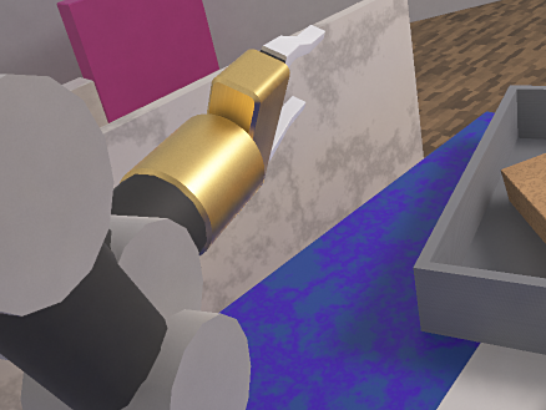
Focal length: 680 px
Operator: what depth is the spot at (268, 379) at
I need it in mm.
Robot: 623
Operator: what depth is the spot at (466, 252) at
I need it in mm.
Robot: 712
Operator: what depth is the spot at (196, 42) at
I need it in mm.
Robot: 2692
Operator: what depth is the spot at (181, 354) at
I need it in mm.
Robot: 338
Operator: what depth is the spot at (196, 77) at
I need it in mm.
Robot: 2736
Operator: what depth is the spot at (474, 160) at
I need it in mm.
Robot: 730
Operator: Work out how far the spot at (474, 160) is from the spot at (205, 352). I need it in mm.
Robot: 470
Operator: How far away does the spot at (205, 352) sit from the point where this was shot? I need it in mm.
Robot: 357
